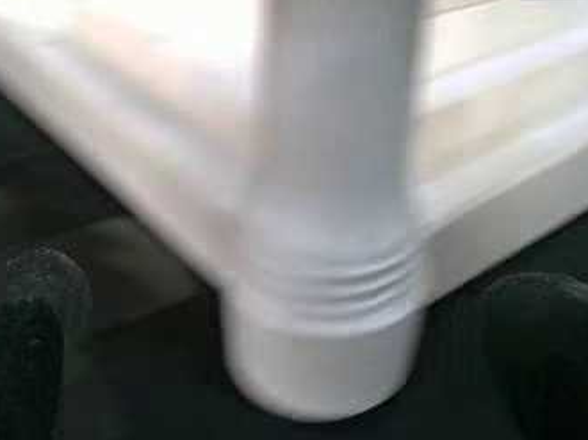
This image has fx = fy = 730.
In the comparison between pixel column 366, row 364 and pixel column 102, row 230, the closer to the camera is pixel column 366, row 364.
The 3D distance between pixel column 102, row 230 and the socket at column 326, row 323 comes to 109 millimeters.
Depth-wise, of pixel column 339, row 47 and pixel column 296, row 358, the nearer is pixel column 339, row 47.
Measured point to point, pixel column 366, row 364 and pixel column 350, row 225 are 37 millimeters apart.
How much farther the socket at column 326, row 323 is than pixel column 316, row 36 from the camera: 35 millimeters.
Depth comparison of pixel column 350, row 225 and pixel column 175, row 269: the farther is pixel column 175, row 269.
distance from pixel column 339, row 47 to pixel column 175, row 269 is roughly 116 millimeters
